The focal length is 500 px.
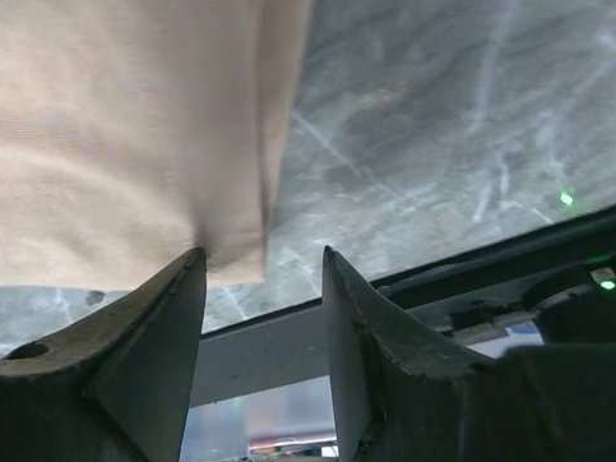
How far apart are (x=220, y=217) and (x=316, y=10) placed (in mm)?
77

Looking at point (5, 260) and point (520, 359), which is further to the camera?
point (5, 260)

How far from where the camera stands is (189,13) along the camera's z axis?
3.58 inches

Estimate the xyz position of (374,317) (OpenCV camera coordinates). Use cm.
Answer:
(1.2, 1.6, 9.4)

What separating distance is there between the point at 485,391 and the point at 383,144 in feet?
0.340

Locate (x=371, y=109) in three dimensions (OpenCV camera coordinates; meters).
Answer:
(0.016, -0.030, 0.123)

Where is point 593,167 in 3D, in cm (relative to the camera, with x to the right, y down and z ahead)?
(9.0, -2.0, 16.2)

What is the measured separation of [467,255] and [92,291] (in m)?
0.152

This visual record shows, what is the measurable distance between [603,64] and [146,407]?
12.5 cm

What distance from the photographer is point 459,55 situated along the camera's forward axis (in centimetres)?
11.1

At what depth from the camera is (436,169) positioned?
151 mm

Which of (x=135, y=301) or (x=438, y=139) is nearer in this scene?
(x=135, y=301)

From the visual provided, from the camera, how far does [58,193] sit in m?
0.135

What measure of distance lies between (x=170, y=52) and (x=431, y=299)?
17.0cm

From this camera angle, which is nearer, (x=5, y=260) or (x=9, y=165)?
(x=9, y=165)

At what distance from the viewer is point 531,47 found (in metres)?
0.112

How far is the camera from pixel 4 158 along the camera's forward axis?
0.391 feet

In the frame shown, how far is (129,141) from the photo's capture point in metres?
0.119

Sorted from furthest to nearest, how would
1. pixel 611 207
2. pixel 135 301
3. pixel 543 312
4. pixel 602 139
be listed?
1. pixel 543 312
2. pixel 611 207
3. pixel 602 139
4. pixel 135 301

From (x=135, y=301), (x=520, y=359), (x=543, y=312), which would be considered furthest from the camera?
(x=543, y=312)

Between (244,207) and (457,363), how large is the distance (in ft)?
0.312

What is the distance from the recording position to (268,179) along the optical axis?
144mm

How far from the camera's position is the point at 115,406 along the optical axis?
0.233ft
